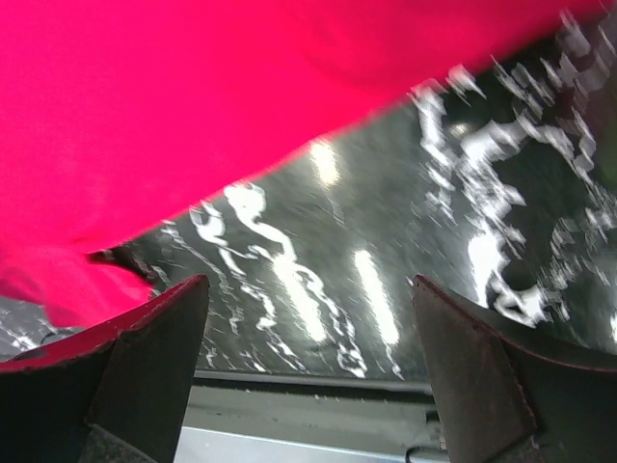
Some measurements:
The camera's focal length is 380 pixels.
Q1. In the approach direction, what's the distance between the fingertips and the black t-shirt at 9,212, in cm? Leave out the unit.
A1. Not in frame.

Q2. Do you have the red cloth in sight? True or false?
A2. True.

